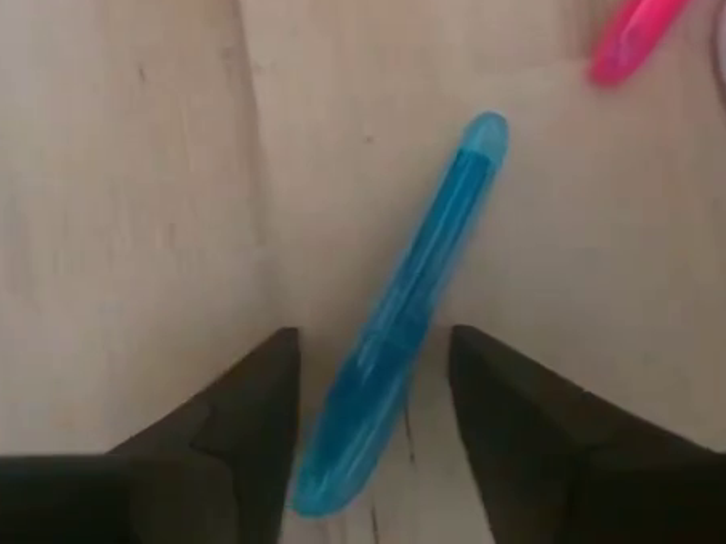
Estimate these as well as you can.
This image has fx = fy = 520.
Relative to the pink marker at x=643, y=26, is a rightward gripper move in the camera view a move toward or away from it?
Toward.
In a frame centered on the translucent blue stick-shaped marker at x=407, y=307 with image x pointing right, is the x coordinate of the pink marker at x=643, y=26 negative or positive?
Positive.
